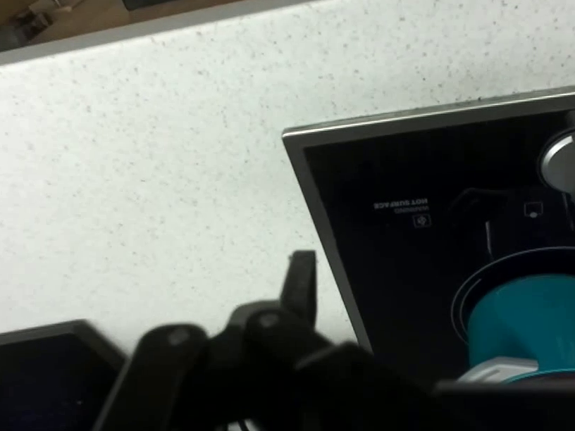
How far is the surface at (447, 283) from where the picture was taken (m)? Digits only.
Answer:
0.370
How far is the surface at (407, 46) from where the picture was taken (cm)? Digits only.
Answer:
25.0
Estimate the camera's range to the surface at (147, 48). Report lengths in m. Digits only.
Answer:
0.285
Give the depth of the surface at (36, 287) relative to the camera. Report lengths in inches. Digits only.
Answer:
18.6
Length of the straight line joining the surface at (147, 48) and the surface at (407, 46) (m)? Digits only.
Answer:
0.138
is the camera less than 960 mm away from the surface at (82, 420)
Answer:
yes
